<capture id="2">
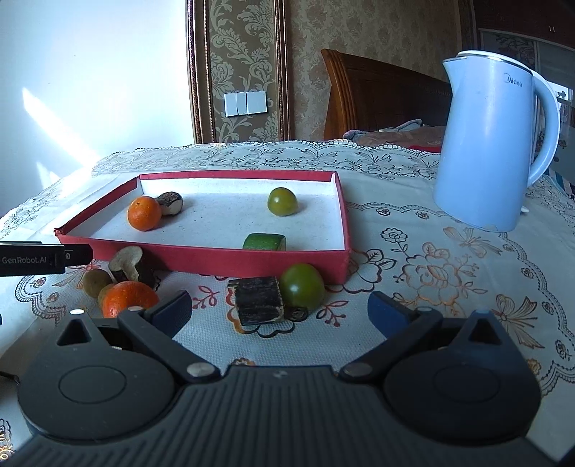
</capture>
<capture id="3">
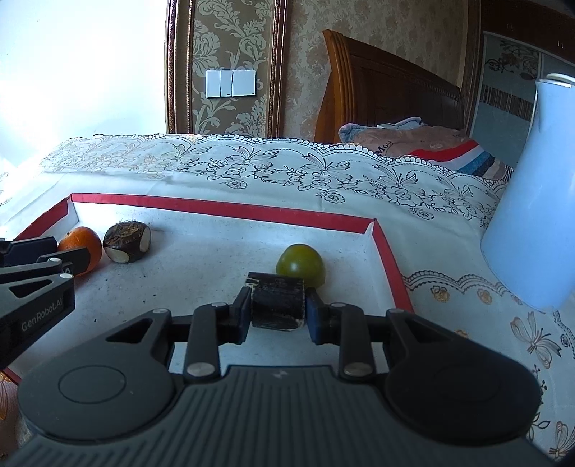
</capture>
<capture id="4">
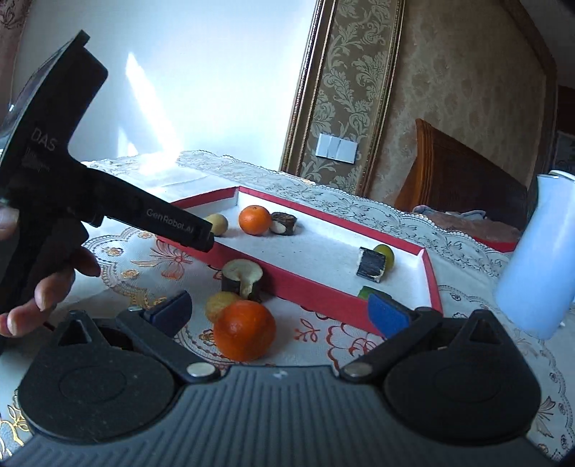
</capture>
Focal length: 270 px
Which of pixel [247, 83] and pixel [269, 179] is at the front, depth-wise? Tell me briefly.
Pixel [269, 179] is nearer the lens.
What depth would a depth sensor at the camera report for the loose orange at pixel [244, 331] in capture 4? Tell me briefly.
That's 0.162 m.
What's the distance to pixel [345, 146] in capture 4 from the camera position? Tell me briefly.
1.010 m or so.
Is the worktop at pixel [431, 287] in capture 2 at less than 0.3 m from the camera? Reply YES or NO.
YES.
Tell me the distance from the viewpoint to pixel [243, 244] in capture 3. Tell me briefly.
It's 0.228 m away.
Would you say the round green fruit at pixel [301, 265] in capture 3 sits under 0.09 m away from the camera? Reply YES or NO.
NO.
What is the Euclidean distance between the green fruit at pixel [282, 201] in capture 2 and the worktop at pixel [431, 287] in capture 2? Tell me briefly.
Estimated: 0.181 m.
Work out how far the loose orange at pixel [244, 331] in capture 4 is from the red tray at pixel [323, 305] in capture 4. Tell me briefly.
I get 0.089 m.
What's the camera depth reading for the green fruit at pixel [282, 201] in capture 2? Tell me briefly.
The green fruit at pixel [282, 201] in capture 2 sits about 0.300 m away.
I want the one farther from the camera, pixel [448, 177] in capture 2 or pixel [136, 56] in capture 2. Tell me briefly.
Pixel [136, 56] in capture 2 is the more distant one.
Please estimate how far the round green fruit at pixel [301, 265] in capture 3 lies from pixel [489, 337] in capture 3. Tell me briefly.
It's about 0.166 m.
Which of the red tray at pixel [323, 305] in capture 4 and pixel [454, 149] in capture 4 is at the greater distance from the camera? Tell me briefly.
My answer is pixel [454, 149] in capture 4.
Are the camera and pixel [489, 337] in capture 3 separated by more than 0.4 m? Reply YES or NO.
NO.
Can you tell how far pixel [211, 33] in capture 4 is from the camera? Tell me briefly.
Roughly 0.767 m.
